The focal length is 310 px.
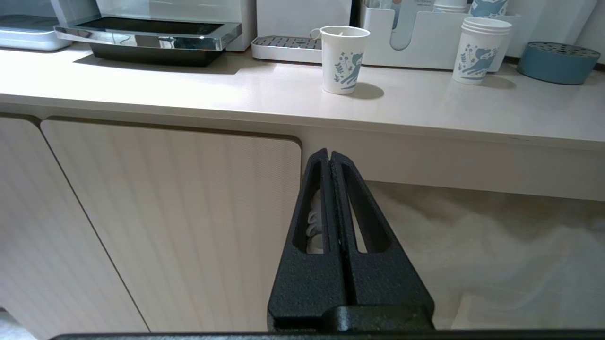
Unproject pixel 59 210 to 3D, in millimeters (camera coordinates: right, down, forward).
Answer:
(-463, 73, 577)

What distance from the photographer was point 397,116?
0.432 metres

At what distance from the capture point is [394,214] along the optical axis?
0.713 metres

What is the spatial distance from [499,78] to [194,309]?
0.840 metres

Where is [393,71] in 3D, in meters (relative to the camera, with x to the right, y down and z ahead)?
(0.173, -0.196, 0.592)

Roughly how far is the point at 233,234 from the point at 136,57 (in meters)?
0.370

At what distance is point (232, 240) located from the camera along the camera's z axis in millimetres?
576

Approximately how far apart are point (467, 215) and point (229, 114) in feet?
1.846

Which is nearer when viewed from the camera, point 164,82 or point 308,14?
point 164,82

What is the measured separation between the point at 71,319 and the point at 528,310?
1184mm

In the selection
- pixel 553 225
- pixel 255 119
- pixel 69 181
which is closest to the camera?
pixel 255 119

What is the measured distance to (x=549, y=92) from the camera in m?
0.541

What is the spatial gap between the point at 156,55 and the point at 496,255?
814 mm

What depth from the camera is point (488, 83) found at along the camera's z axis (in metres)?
0.562

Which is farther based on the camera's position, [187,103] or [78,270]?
[78,270]

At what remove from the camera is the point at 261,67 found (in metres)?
0.574

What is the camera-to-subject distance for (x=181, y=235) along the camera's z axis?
58.1cm

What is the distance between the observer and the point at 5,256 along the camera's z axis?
0.698 metres

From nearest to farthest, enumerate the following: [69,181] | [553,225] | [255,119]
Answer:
[255,119] < [69,181] < [553,225]

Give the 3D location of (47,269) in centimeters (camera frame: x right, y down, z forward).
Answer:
(-59.8, 22.7, 71.0)

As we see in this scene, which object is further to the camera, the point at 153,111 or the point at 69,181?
the point at 69,181

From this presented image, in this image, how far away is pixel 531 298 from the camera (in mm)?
688

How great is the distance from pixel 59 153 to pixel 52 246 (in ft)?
0.943
